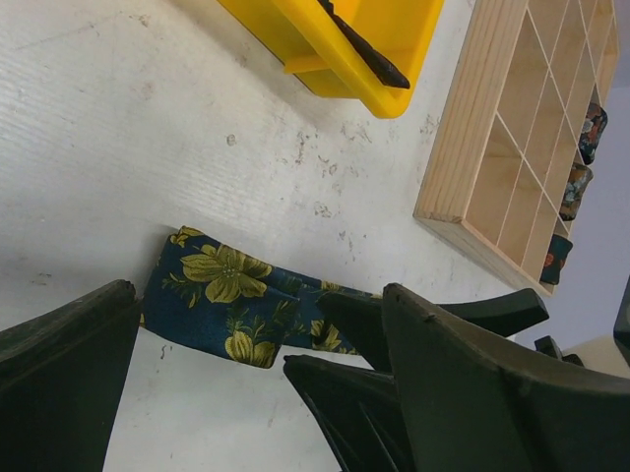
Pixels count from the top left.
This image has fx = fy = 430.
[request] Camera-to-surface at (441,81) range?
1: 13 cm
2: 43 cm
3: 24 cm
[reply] 2
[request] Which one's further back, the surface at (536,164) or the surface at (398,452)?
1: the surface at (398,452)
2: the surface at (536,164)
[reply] 2
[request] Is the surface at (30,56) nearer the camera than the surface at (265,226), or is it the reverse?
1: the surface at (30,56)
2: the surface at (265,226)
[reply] 1
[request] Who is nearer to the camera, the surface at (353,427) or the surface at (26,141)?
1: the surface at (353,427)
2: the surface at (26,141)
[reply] 2
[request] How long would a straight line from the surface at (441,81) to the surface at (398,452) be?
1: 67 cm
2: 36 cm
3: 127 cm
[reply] 2
